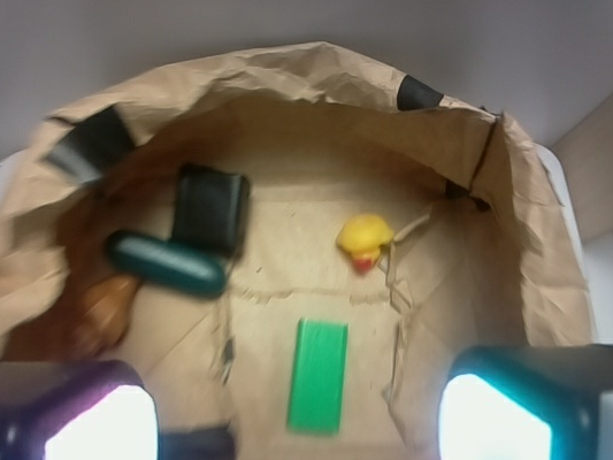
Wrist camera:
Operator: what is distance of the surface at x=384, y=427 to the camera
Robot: 0.220 meters
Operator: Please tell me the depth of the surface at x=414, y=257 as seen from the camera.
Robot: 0.253 meters
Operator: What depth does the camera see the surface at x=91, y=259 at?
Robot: 0.226 meters
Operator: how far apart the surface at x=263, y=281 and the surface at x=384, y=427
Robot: 0.115 meters
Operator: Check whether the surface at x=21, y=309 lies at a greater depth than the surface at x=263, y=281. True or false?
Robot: false
